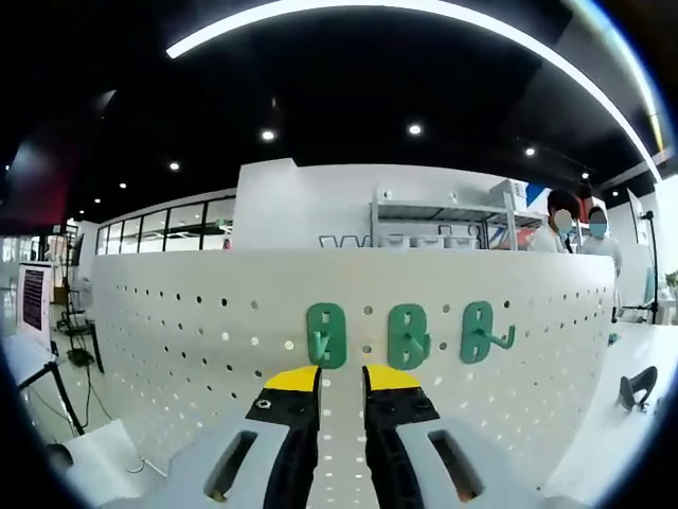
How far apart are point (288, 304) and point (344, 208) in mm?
2564

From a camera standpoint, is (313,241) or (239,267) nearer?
(239,267)

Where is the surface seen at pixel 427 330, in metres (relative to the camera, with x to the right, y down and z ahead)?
(0.055, 0.044, 0.133)

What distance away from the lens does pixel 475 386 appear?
0.413 ft

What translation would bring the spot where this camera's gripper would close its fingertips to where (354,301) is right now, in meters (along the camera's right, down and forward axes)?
(-0.004, -0.031, 0.010)

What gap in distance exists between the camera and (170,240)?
337.8cm

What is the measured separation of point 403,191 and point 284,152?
1.595 metres

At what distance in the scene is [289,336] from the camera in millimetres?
140

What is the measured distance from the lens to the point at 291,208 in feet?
8.385

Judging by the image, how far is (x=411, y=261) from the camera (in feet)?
0.448

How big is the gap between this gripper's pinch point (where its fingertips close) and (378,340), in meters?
0.015

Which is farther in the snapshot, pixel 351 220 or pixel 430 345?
pixel 351 220

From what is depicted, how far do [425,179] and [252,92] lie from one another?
2.301 m

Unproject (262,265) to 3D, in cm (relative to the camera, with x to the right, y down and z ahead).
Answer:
(-5.4, 0.2, 14.5)

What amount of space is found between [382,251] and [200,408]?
21.1 centimetres

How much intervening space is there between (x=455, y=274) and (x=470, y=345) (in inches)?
2.03

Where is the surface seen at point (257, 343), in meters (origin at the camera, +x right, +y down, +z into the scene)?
(-0.059, 0.056, 0.142)

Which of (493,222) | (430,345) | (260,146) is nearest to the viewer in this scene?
(430,345)

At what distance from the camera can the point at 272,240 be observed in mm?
2523

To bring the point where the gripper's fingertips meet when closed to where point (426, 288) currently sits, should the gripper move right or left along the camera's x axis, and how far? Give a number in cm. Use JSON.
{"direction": "right", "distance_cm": 4.2}

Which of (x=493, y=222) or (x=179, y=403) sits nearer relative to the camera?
(x=179, y=403)

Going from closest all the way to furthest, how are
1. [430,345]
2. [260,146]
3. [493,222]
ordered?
[430,345] < [493,222] < [260,146]

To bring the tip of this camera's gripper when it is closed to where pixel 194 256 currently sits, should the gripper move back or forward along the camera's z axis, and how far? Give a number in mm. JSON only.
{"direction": "forward", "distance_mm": 23}

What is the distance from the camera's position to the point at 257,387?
140 mm

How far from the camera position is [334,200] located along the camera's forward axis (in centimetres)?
262.5

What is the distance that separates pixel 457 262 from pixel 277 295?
4.74 inches

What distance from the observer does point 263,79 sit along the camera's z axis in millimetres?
1551
